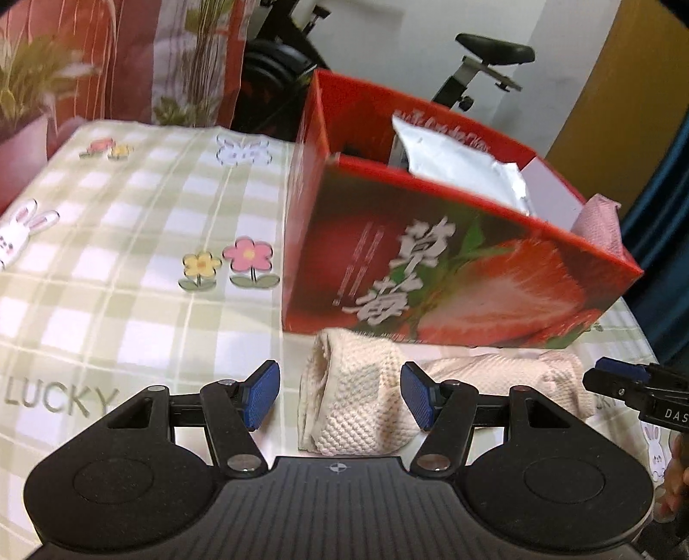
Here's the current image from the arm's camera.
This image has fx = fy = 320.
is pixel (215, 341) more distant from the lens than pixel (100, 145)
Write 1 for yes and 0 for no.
0
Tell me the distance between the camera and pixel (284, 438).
17.0 cm.
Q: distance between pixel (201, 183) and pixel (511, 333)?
33.0 cm.
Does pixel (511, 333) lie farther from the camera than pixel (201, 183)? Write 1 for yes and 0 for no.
0
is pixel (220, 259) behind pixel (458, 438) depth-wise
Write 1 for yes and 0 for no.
1
